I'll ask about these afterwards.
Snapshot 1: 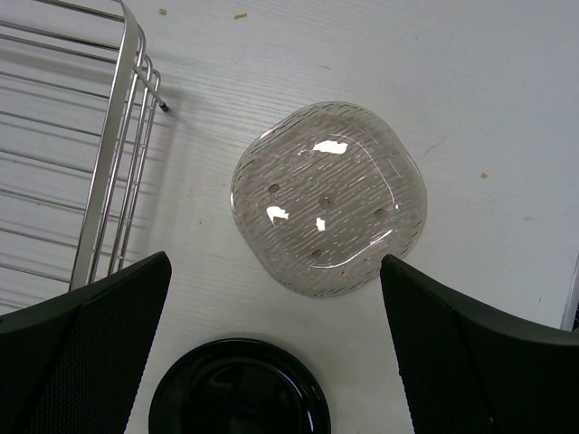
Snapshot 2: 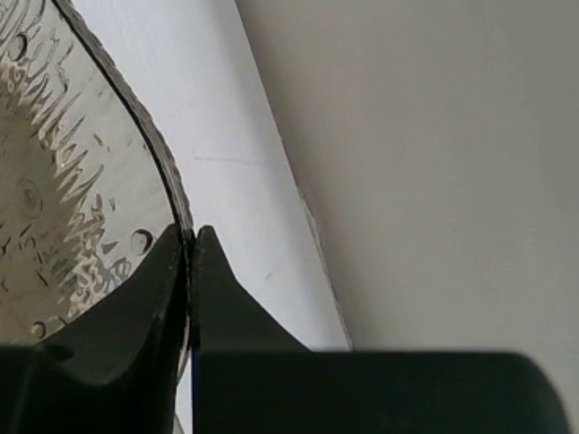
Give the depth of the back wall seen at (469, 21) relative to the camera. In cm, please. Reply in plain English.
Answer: Somewhere near 40.9 centimetres.
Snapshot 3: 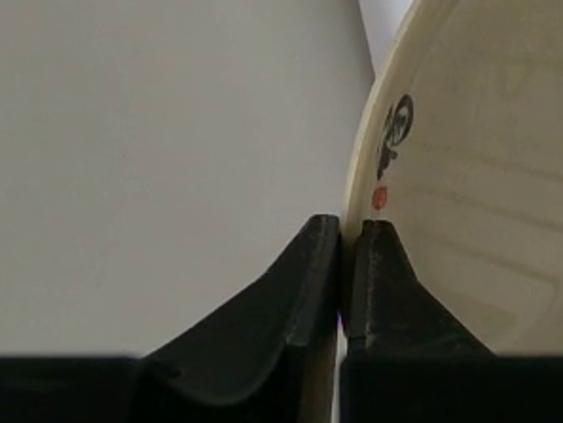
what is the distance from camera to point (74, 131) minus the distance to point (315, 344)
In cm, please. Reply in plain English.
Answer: Roughly 35.5 centimetres farther from the camera.
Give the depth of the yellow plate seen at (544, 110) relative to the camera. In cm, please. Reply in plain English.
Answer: Approximately 17.6 centimetres.
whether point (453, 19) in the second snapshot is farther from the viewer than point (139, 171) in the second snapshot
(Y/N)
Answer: Y.
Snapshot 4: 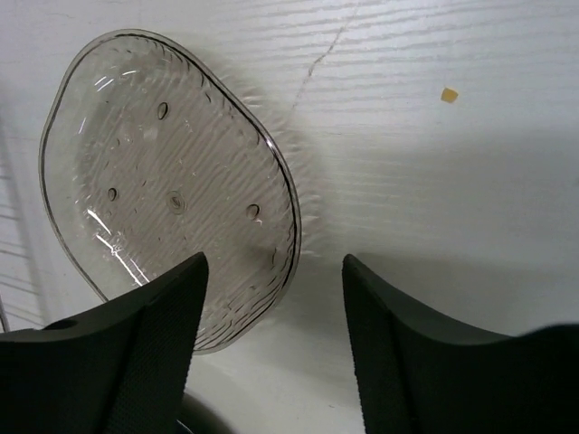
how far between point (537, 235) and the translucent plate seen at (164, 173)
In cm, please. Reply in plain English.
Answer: Somewhere around 16.4 centimetres.
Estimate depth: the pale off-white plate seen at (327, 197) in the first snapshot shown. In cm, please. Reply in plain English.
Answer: Somewhere near 29.8 centimetres.
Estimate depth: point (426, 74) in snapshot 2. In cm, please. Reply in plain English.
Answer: Depth: 44.4 centimetres.
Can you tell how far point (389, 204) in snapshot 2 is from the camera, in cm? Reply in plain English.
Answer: I'd estimate 51.5 centimetres.
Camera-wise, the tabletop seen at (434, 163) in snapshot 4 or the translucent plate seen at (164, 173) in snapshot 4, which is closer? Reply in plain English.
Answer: The tabletop, by the look of it.
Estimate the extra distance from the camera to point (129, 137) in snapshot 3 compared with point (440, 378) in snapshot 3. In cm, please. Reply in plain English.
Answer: Point (129, 137) in snapshot 3 is farther by 42.6 centimetres.
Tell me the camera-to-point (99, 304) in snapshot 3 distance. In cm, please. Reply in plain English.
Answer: Its depth is about 48.9 centimetres.
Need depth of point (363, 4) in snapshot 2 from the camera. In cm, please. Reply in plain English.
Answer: Somewhere near 44.7 centimetres.
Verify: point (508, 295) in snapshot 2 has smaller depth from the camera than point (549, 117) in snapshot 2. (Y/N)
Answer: N.
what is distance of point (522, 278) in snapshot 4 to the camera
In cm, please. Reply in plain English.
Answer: I'd estimate 12.9 centimetres.
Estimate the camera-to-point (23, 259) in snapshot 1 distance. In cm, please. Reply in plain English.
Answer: About 30.7 centimetres.
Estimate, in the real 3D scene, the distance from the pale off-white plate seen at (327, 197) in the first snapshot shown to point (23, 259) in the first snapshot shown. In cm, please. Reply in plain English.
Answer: I get 27.1 centimetres.
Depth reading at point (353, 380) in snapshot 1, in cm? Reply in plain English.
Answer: Looks like 30.4 centimetres.
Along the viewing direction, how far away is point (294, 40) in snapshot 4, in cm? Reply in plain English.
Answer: Around 13.7 centimetres.
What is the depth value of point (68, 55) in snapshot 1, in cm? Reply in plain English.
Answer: Maybe 30.1 centimetres.
